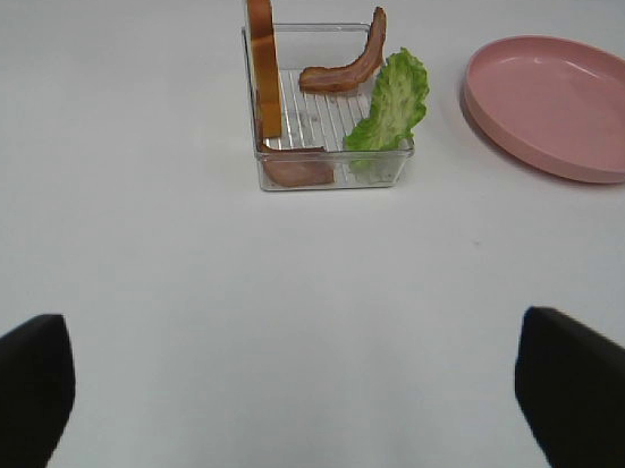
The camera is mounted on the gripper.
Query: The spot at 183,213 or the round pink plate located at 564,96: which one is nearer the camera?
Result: The spot at 183,213
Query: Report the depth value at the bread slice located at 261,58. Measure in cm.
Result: Around 44.9 cm
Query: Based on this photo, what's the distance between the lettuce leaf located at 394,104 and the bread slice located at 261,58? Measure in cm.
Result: Around 12.5 cm
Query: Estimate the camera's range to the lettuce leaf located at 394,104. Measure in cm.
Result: Around 49.1 cm
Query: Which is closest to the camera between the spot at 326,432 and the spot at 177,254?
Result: The spot at 326,432
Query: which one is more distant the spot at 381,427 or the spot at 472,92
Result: The spot at 472,92
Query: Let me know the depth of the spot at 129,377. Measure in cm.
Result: Around 36.9 cm
